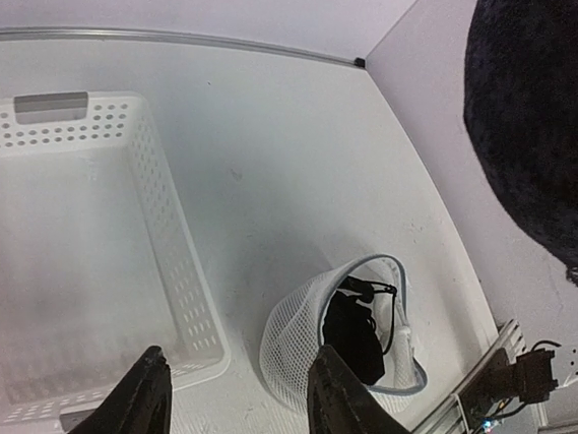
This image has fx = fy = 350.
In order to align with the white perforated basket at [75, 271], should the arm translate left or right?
Left
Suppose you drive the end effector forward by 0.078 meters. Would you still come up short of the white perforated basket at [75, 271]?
Yes
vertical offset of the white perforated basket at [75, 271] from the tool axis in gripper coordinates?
0.126 meters down
